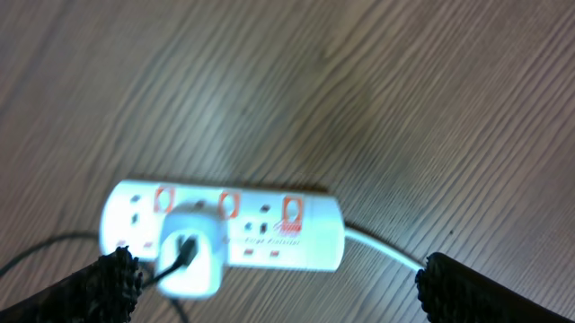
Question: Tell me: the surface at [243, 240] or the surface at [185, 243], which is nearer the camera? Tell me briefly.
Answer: That's the surface at [185, 243].

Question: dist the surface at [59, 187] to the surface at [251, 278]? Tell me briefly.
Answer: My estimate is 7.6 inches.

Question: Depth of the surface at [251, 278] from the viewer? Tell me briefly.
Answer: Roughly 11.0 inches.

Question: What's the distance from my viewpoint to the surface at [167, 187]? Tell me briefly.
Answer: 9.6 inches.

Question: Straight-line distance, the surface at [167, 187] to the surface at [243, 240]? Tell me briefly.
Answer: Roughly 3.1 inches.

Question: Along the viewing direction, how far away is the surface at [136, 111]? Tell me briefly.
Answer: Depth: 10.1 inches.

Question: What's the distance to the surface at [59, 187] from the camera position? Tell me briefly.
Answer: Depth: 10.3 inches.

